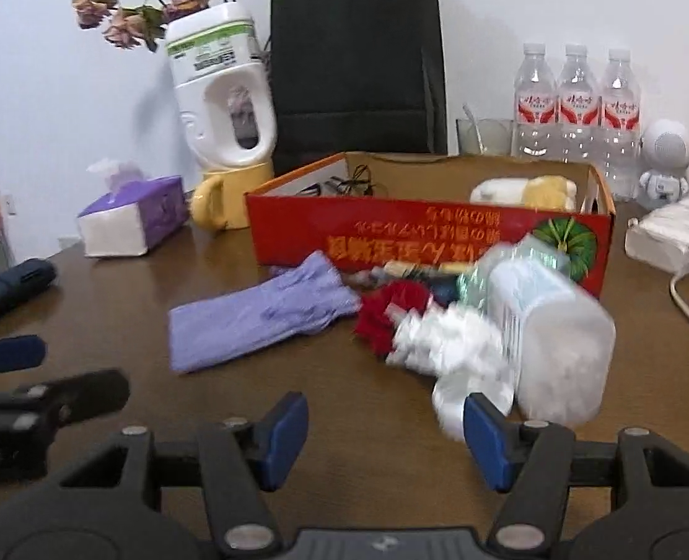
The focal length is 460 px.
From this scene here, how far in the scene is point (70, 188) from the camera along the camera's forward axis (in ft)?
3.881

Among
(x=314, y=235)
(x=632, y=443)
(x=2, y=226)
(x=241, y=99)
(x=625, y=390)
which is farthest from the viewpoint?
(x=2, y=226)

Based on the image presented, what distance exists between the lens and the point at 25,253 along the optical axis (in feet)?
4.888

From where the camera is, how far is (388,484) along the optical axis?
0.636ft

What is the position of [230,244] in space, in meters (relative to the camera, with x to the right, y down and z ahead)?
(-0.131, -0.041, 0.518)

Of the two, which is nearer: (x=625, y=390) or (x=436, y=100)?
(x=625, y=390)

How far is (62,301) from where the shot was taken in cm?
42.6

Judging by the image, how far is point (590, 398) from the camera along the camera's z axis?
200mm

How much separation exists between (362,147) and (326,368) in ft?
1.434

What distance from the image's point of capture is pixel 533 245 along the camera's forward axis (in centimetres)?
28.5

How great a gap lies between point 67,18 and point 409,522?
4.476ft

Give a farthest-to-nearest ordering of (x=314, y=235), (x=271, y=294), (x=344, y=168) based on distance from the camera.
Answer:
(x=344, y=168) > (x=314, y=235) > (x=271, y=294)

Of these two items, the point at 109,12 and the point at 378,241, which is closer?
the point at 378,241

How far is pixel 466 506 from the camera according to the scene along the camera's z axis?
6.92 inches

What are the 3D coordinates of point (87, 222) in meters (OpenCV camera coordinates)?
(-0.320, -0.072, 0.504)

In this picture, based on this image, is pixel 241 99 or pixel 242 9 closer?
pixel 242 9

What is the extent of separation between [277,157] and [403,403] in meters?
0.550

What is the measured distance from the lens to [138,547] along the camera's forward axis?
5.0cm

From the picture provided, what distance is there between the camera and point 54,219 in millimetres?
1291

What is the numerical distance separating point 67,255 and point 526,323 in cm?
61.2

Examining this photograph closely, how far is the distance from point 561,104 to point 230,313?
51.2cm

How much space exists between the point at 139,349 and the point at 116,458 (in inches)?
10.61

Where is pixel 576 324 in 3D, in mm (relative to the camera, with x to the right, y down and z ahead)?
(105, 20, 190)
